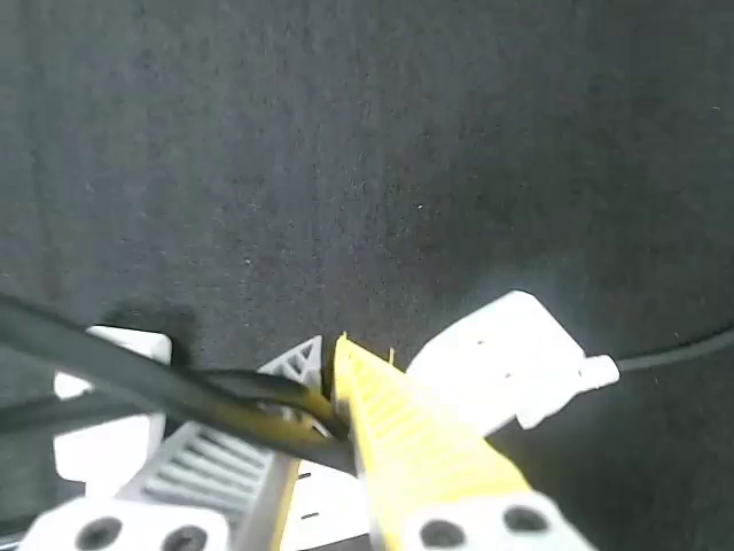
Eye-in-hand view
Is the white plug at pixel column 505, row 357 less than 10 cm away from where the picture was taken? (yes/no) No.
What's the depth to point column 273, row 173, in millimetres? The depth is 176 mm.
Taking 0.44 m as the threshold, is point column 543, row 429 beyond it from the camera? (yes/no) No.
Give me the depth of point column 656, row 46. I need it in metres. Somewhere near 0.173 m.
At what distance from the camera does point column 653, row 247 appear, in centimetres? The depth is 17.9 cm.
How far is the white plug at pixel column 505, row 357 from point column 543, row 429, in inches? The distance is about 1.3 in.
